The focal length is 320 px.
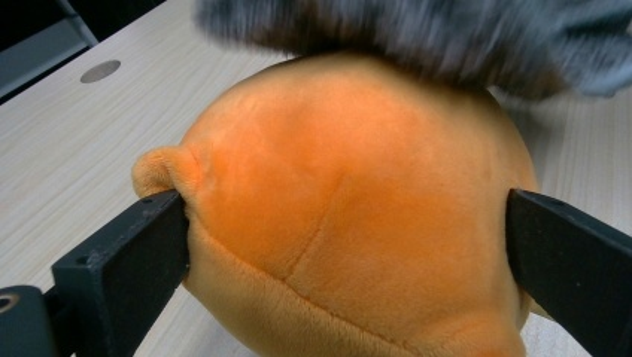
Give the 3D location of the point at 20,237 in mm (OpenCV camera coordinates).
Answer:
(-205, 41, 223)

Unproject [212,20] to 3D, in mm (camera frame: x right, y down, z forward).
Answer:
(-34, -53, 108)

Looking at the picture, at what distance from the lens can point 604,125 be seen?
188mm

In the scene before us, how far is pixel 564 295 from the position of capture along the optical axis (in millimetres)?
65

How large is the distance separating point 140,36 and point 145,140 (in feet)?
0.815

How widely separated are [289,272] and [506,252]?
0.179 feet

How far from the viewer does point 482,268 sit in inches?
2.74

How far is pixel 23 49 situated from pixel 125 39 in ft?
5.164

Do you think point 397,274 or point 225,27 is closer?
point 397,274

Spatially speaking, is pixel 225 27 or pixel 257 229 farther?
pixel 225 27

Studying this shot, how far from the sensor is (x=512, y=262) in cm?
8.1

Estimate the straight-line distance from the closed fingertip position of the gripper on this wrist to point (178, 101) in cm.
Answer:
24.6

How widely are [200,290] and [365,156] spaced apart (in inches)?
2.12

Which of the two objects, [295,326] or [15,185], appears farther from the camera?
[15,185]

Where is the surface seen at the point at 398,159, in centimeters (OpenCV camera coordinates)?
(1.9, -0.4, 7.2)

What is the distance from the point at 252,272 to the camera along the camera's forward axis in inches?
2.85

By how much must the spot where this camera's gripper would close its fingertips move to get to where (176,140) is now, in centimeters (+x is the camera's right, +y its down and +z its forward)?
(-12.2, -3.7, 14.7)

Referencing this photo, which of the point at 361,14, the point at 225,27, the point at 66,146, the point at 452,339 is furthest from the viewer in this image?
the point at 66,146

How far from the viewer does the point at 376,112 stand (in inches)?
2.97

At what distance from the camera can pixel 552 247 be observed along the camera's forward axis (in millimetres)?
68

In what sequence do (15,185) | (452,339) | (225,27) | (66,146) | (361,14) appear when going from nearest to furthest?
1. (452,339)
2. (361,14)
3. (225,27)
4. (15,185)
5. (66,146)

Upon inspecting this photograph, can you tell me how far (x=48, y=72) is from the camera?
1652mm

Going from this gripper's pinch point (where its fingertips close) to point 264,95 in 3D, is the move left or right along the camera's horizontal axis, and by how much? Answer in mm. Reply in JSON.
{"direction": "left", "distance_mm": 24}

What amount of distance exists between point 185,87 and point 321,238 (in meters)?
0.296

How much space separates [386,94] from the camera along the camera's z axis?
7.8cm

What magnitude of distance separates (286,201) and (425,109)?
0.132 ft

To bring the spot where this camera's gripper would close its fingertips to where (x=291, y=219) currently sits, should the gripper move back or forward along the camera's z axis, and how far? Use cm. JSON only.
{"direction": "back", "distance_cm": 4.1}
